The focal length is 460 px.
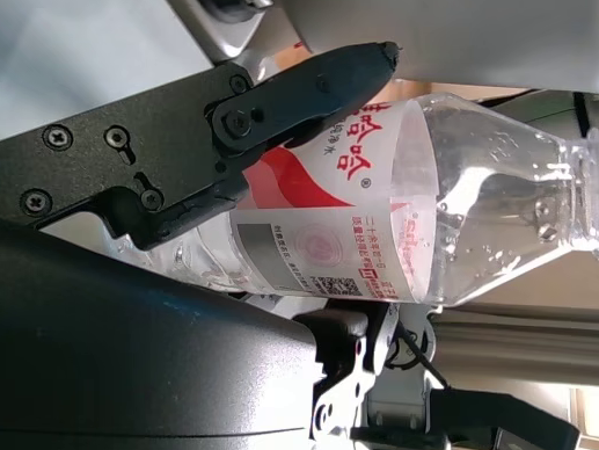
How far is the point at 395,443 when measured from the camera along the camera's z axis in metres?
0.337

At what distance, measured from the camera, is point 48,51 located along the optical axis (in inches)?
6.14

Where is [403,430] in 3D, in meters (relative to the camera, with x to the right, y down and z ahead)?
(0.077, 0.152, 0.342)

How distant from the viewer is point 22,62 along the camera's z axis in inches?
5.83

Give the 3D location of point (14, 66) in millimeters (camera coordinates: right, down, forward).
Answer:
(-95, -53, 146)

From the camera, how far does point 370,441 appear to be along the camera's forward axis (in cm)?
34.3

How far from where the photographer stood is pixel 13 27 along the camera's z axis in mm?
145

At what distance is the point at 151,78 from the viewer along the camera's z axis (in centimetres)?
19.7

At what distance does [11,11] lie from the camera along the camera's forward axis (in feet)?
0.474

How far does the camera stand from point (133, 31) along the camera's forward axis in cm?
18.8

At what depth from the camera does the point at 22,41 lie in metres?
0.148
